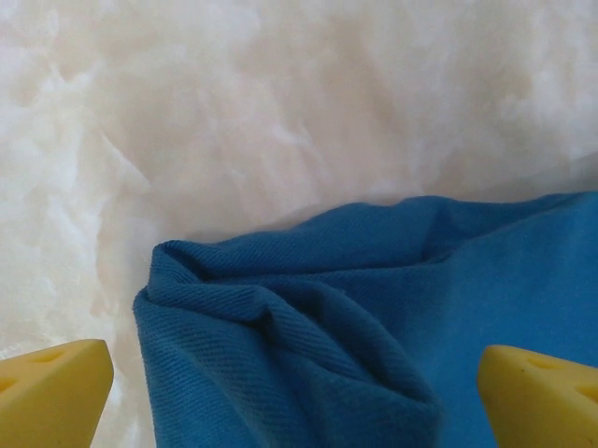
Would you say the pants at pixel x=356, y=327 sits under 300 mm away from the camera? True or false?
True.
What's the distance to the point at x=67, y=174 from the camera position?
Roughly 128 mm.
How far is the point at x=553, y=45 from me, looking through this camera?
Roughly 189 mm.
